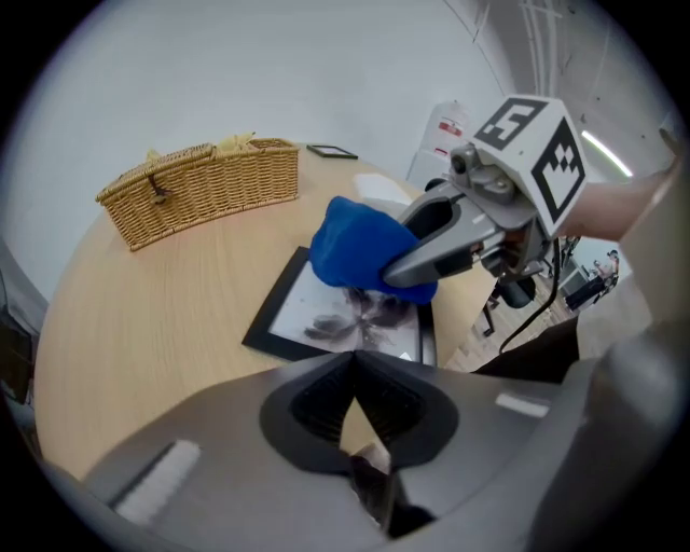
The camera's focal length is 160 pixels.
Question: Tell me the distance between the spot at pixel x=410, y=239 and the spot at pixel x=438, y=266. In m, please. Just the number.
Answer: 0.04

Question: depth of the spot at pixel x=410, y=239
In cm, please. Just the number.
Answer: 14

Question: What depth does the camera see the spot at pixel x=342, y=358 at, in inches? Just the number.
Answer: 4

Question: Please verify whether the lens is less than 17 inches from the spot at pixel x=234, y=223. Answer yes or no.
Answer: yes

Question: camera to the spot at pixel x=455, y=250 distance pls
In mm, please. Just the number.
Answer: 102

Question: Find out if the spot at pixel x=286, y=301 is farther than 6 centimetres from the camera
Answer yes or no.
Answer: yes

